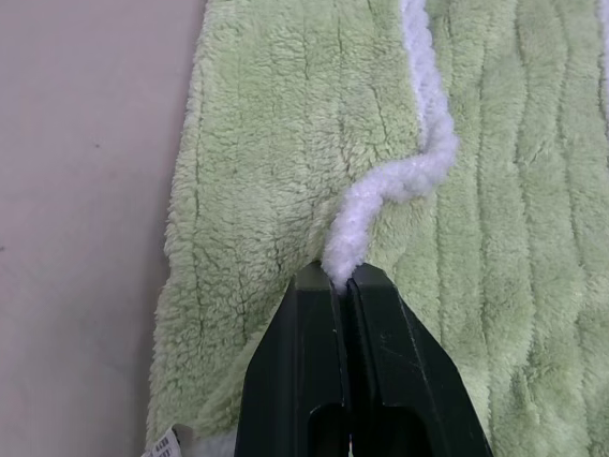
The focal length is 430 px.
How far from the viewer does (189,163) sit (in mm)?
119

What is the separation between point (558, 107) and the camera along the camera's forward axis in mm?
123

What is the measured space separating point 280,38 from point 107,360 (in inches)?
4.21

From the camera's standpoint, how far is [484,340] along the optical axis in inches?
4.06

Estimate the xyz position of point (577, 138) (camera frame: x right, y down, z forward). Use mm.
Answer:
(77, -25, 121)

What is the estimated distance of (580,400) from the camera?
0.10 m

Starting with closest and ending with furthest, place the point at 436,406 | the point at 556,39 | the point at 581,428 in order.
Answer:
the point at 436,406, the point at 581,428, the point at 556,39

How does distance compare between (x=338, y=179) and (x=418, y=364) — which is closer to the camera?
(x=418, y=364)

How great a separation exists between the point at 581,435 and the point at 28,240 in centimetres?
16.1

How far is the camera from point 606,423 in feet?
0.32

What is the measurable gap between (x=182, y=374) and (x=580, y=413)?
0.09 meters

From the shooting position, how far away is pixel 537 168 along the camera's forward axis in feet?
0.39

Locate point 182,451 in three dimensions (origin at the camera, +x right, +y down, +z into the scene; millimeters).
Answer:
(-23, 43, 80)

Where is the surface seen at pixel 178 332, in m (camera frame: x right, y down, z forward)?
(-0.031, 0.025, 0.102)

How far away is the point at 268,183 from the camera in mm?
113

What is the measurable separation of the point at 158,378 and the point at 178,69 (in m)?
0.10

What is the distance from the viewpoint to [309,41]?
0.419 feet

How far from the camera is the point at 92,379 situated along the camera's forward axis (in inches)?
4.53

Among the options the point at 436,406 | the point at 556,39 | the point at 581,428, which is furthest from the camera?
the point at 556,39

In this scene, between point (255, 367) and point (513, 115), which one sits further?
point (513, 115)

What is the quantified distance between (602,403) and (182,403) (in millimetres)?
97
